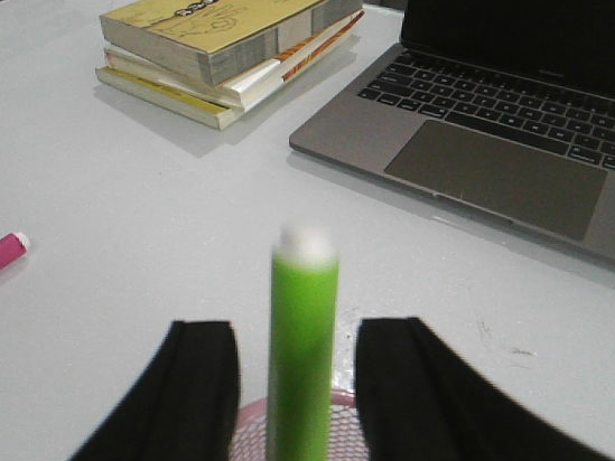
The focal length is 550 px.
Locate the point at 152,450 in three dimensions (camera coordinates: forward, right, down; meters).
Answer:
(0.075, -0.021, 0.030)

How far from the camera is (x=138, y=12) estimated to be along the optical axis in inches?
19.06

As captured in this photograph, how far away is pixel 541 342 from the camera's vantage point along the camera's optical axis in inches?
12.34

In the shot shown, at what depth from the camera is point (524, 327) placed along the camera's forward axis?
32.1cm

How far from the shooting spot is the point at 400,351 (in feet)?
0.34

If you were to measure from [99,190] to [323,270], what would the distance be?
1.112ft

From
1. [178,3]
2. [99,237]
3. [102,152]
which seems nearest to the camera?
[99,237]

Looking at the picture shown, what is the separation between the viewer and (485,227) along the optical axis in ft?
1.25

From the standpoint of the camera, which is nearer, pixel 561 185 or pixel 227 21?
pixel 561 185

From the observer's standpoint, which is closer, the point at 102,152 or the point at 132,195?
the point at 132,195

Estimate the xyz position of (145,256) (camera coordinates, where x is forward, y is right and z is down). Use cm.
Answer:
(35.5, -10.6, 1.7)

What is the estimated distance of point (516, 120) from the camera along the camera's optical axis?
1.505ft

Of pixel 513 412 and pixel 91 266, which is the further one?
pixel 91 266

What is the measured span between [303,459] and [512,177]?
13.19 inches

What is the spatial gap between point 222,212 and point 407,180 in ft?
0.44

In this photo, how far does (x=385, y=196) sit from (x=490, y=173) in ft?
0.25

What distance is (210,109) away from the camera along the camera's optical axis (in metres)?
0.46

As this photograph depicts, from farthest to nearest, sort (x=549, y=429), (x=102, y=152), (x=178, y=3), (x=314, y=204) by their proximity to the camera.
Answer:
(x=178, y=3)
(x=102, y=152)
(x=314, y=204)
(x=549, y=429)

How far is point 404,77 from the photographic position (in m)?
0.51

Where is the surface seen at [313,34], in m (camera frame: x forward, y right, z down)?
(0.509, 0.005, -0.183)

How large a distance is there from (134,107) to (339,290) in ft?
0.90

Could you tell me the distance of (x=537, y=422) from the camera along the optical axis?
7.9cm

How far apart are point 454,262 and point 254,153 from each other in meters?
0.18
